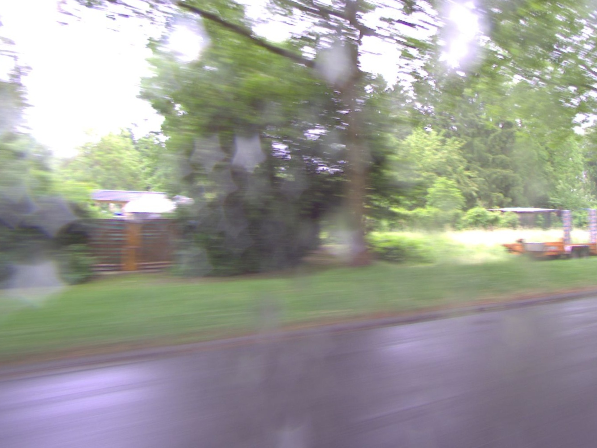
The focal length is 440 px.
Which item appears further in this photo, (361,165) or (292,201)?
(292,201)

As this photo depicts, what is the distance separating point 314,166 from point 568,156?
51250mm

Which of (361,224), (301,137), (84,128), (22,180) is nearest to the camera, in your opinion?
(361,224)

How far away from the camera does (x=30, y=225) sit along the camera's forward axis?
50.2ft

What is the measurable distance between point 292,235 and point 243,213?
2.28 meters

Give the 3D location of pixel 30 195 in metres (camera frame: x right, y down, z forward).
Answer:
(-8.67, -0.89, 15.23)

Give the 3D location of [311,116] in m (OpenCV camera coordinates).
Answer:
(0.54, -4.06, 17.28)

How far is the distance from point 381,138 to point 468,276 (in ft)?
33.2

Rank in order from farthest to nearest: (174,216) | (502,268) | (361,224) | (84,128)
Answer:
(84,128)
(174,216)
(361,224)
(502,268)

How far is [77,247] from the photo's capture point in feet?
54.7

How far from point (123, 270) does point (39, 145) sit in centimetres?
1519

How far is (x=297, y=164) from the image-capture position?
19.7 meters

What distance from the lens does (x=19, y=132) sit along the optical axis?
26480mm

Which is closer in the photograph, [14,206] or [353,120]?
[353,120]

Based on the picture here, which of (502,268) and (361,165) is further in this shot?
(361,165)

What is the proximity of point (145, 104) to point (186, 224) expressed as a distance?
197 inches

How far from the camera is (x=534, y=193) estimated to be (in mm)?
60249

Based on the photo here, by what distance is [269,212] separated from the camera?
17.6 m

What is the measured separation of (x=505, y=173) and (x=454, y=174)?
23.8 ft

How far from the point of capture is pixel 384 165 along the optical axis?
18859 millimetres

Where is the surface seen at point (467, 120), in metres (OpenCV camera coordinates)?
(19.47, -11.42, 49.10)

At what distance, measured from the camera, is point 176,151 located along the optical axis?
15878 mm

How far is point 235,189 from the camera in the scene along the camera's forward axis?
1805cm
